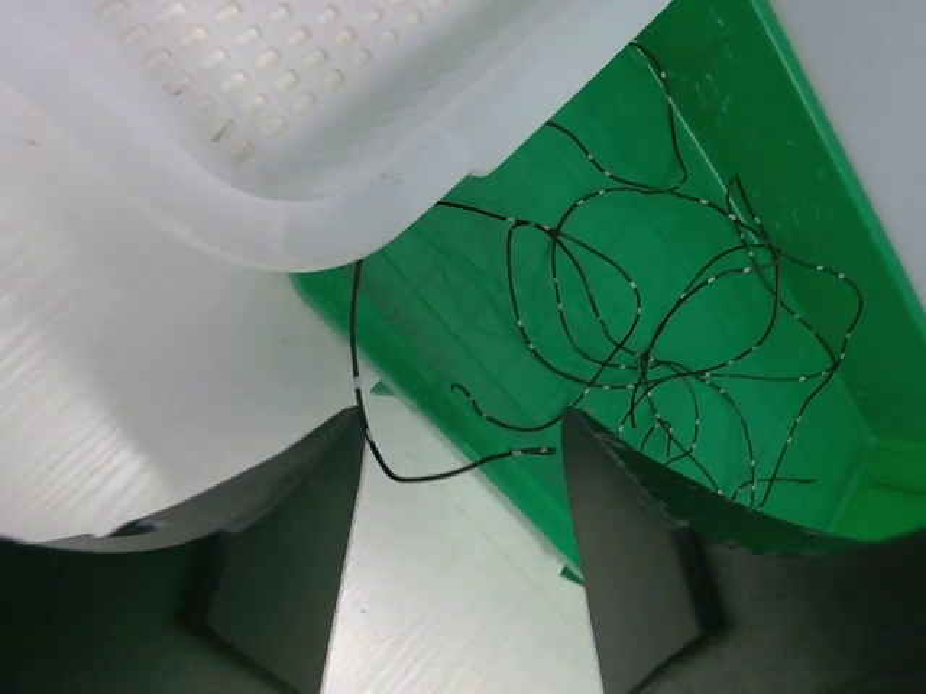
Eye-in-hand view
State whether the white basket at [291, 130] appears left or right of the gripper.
left

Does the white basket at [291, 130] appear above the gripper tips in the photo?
yes

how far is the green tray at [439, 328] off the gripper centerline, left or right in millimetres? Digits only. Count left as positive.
4

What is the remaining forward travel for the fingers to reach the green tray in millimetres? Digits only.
84

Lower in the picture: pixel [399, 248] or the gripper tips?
the gripper tips

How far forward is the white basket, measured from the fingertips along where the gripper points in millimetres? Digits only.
121

